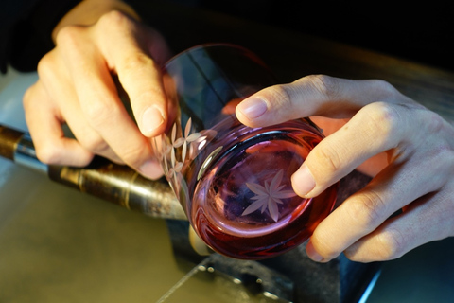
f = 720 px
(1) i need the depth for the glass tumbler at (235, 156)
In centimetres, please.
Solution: 32.7 cm
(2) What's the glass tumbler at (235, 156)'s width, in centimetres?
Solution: 7.4 cm
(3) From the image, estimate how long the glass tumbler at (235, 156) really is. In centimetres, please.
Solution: 10.5 cm
